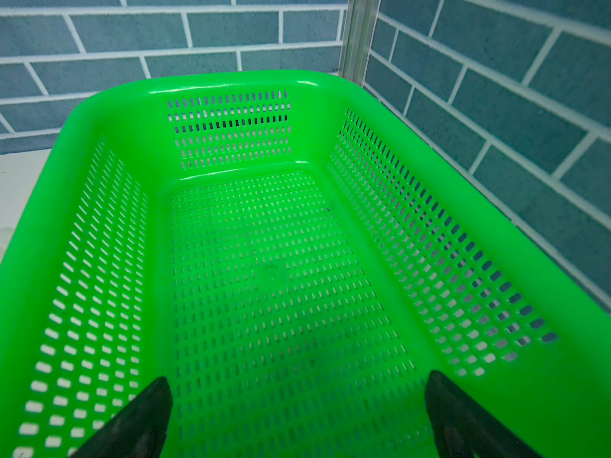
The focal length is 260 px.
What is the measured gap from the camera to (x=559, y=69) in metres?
0.208

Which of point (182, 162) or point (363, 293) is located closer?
point (363, 293)

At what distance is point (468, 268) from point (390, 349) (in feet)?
0.259

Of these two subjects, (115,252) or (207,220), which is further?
(207,220)

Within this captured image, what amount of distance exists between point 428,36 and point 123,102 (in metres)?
0.334

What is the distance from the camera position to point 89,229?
16.3 centimetres

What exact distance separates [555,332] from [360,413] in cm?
11.8

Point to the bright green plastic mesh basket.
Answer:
(223, 81)

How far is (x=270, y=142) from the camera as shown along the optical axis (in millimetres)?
318

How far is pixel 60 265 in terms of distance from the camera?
5.20 inches

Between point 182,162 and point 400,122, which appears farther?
point 182,162

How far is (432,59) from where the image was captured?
30.9 centimetres

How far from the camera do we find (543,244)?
0.237 m

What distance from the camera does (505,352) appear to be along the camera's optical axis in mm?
160

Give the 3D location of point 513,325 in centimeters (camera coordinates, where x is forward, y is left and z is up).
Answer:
(15.5, -12.1, -5.3)

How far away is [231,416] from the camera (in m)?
0.163

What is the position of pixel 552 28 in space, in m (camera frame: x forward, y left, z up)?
(0.208, -0.185, 0.142)

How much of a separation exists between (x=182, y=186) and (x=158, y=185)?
27mm
